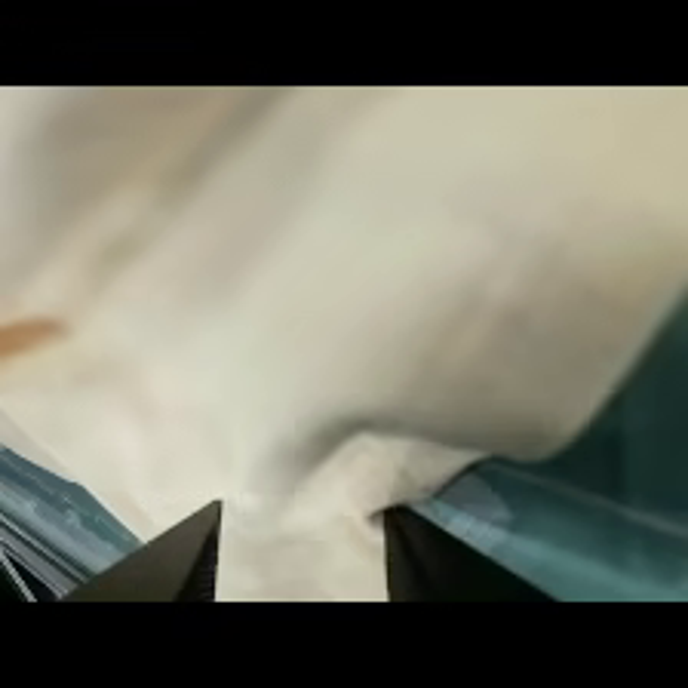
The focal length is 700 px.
d(the surface at (462, 575), the surface at (105, 578)) ... 0.07 m.
the surface at (462, 575) camera distance ... 0.14 m.
the surface at (105, 578) camera range ... 0.14 m.
